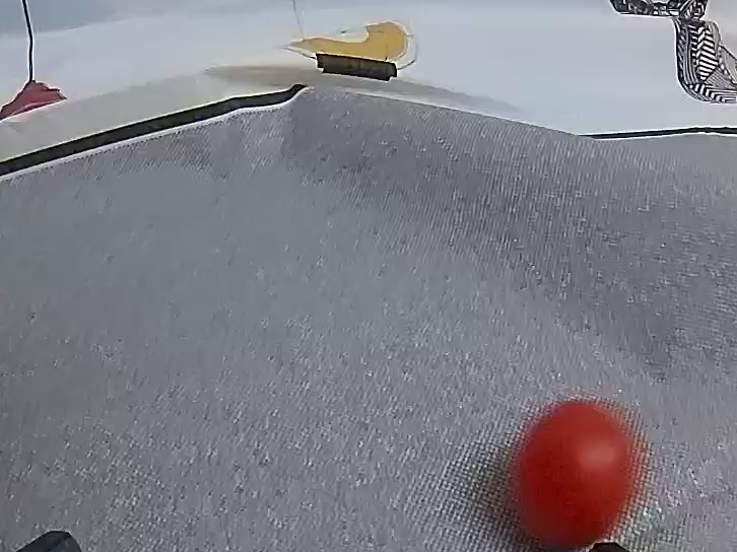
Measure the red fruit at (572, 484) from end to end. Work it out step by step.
Physical span ≈ 3.0 cm
Opposite edges: (557, 547), (593, 402)
Apparent span = √((593 - 557)² + (547 - 402)²) = 149 px
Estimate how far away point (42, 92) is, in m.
0.308
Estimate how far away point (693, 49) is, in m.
0.375
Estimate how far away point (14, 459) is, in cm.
15.9
